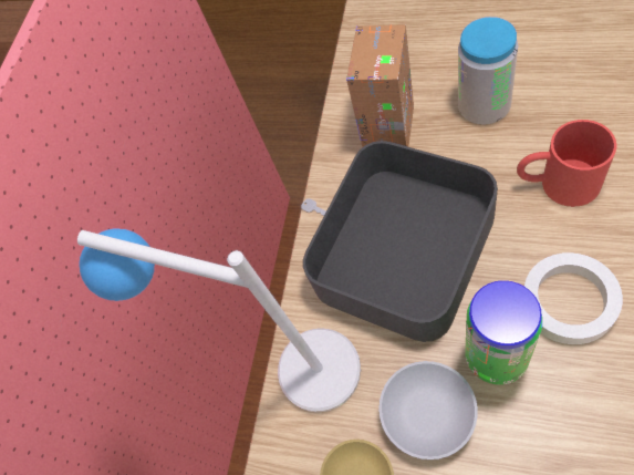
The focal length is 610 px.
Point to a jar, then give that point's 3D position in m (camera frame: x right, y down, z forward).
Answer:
(501,331), at (0.177, 0.090, 0.587)

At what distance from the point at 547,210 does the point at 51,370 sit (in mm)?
729

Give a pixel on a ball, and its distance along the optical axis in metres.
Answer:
(115, 269), 0.529 metres

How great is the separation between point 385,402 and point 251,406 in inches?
39.50

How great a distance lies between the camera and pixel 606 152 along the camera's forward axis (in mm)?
754

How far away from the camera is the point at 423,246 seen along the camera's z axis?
2.643 feet

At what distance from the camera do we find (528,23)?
3.091 ft

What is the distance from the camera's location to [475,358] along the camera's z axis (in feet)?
2.16

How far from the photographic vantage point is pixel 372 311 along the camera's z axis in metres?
0.73

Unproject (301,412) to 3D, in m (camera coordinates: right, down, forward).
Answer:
(-0.019, 0.213, 0.741)

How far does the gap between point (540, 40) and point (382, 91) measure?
32.2 centimetres

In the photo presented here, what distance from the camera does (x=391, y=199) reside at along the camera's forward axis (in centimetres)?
84.7

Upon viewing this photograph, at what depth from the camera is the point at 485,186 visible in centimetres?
78.6

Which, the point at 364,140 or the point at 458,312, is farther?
the point at 364,140

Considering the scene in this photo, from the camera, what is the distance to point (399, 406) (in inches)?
28.15

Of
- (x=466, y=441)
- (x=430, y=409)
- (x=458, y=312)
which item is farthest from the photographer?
(x=458, y=312)

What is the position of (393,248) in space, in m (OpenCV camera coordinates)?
(0.102, 0.015, 0.813)

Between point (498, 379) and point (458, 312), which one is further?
point (458, 312)

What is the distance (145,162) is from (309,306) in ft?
1.55
